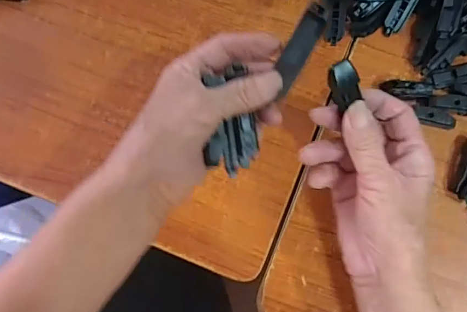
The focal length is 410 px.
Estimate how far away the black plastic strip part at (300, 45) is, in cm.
27.2
